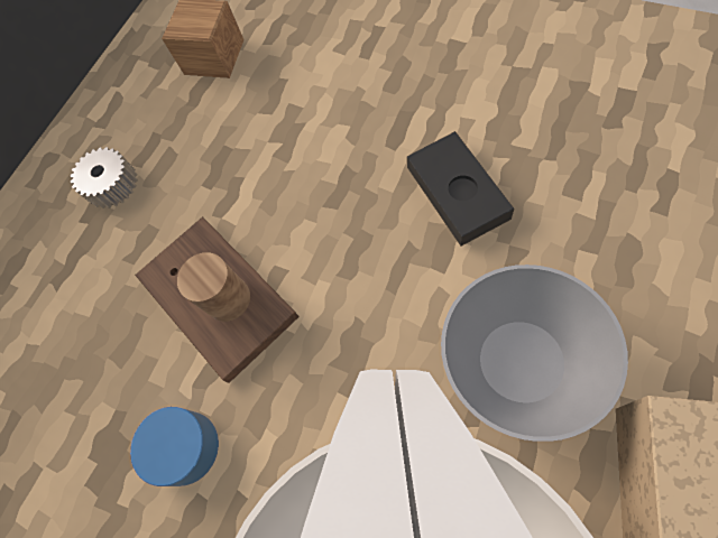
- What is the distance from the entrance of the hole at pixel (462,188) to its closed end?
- around 0.4 centimeters
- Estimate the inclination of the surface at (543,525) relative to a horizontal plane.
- around 61°
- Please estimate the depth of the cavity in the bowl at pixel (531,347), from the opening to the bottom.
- around 3.1 centimeters
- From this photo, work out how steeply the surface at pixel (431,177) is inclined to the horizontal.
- around 1°
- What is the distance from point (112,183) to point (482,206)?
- around 24.2 centimeters
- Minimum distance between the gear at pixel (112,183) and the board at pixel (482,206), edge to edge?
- around 19.0 centimeters
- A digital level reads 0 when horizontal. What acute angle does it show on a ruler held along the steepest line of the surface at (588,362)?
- around 57°
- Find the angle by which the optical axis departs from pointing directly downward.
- around 24°
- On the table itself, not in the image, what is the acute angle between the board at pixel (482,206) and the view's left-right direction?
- around 63°
